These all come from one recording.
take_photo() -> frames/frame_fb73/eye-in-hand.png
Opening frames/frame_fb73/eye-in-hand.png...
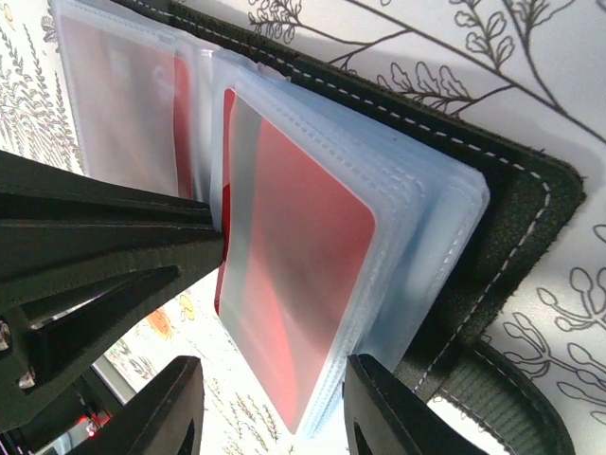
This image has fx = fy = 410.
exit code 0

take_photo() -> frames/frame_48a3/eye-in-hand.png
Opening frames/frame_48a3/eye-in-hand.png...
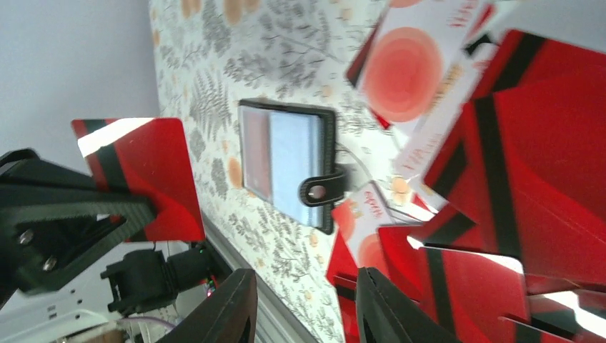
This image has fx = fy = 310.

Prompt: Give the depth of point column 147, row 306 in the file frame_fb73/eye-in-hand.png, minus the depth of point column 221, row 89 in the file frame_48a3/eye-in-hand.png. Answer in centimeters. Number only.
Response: -26.3

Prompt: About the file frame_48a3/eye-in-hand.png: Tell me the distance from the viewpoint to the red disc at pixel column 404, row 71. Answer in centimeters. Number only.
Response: 18.0

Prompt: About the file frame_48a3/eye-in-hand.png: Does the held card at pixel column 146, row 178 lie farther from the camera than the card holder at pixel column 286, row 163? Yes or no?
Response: no

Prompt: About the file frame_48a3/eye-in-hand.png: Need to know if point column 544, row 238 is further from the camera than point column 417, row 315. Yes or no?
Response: yes

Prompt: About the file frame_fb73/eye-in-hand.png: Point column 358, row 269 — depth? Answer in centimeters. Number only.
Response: 7.9

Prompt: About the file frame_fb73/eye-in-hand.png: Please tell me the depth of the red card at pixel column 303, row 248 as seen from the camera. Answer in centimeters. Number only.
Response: 9.1

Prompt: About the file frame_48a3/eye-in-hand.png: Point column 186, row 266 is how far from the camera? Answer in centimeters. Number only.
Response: 48.5

